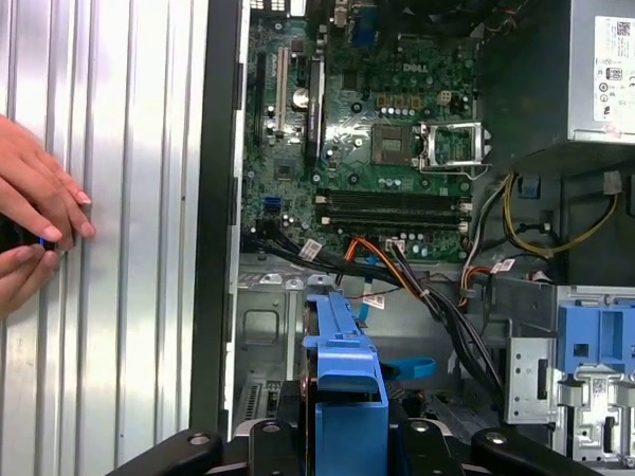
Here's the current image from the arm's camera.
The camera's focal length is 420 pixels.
The image puts the spot at pixel (344, 31) at a depth of 42.9 cm.
Looking through the camera, the spot at pixel (288, 15) is about 42.9 cm away.
The estimated depth of the spot at pixel (524, 98) from the camera is 36.4 cm.
Looking through the camera, the spot at pixel (343, 418) is about 11.8 cm away.
Seen from the camera, the spot at pixel (424, 164) lies at a depth of 43.9 cm.
The spot at pixel (76, 99) lies at roughly 43.4 cm from the camera.
The distance of the spot at pixel (424, 164) from the spot at pixel (406, 138) is about 3.3 cm.
